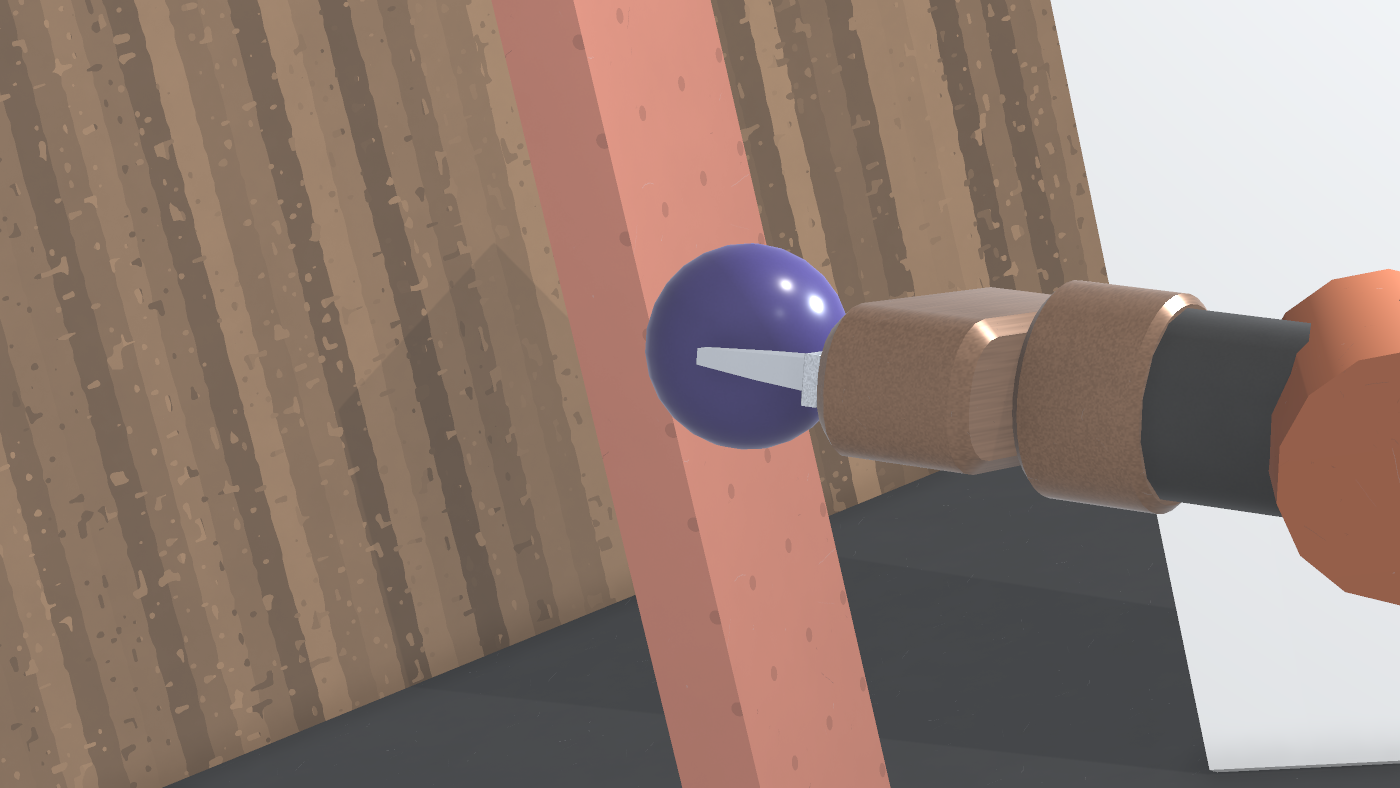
Say the depth of the ball at 738,317. Report lengths in metres. Leave out the unit. Answer: 1.46
If I drew a straight line from pixel 1103,562 to the ball at 738,317, how long would it be (metres)? Leave out the unit. Answer: 2.54
Looking from the camera, how much further away is pixel 1225,304 than pixel 703,721 (metres)? Leave out the unit. Answer: 1.13
Depth to pixel 1103,562, please. Report lengths in metres. Leave out the unit. Answer: 3.97
Pixel 371,174 to pixel 703,721, how far (metres)? Leave out the unit. Answer: 1.83
